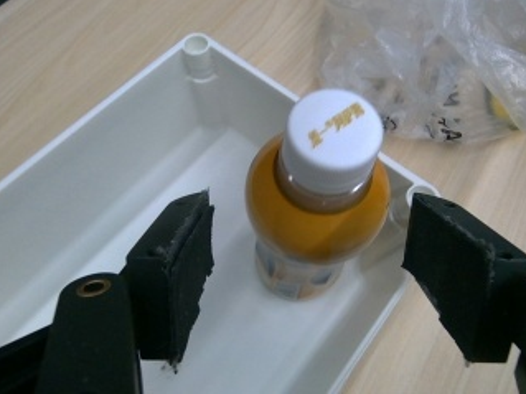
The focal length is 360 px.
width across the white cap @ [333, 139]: 2.8 cm
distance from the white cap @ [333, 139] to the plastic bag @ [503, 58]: 17.8 cm
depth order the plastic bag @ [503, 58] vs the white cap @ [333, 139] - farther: The plastic bag
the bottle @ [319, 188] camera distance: 11.5 cm
